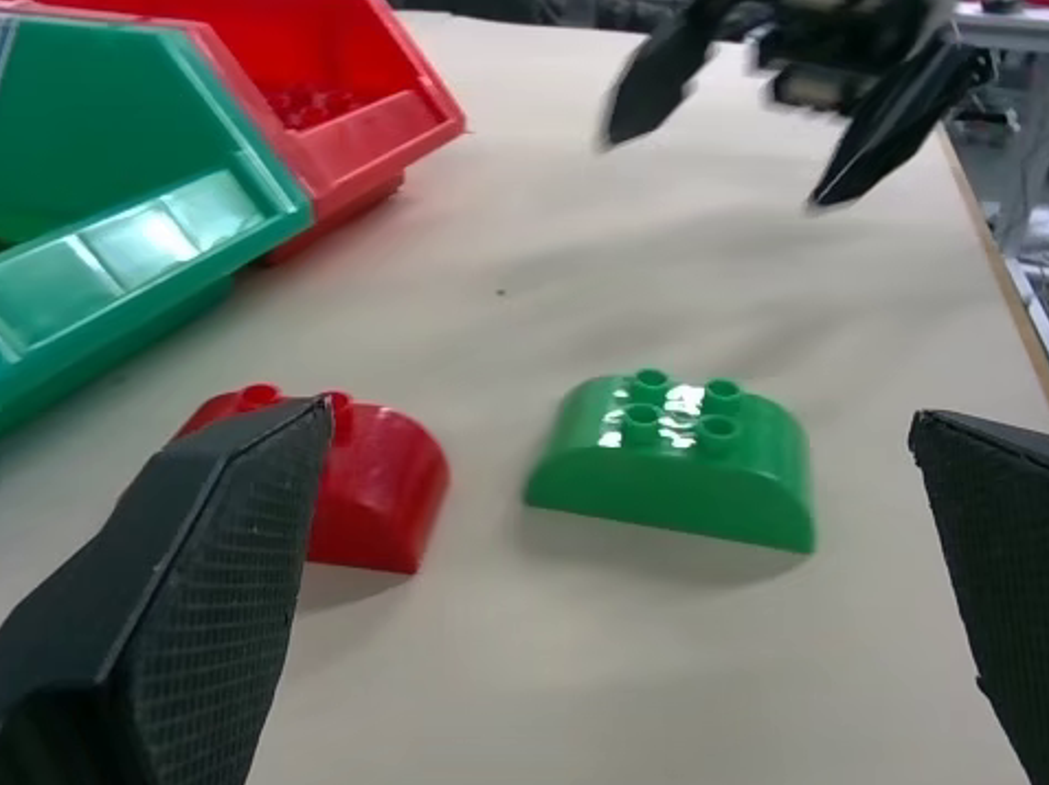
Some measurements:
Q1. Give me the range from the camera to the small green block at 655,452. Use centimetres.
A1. 18.0

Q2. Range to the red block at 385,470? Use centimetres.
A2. 17.5

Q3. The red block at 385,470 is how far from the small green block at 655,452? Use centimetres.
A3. 5.5

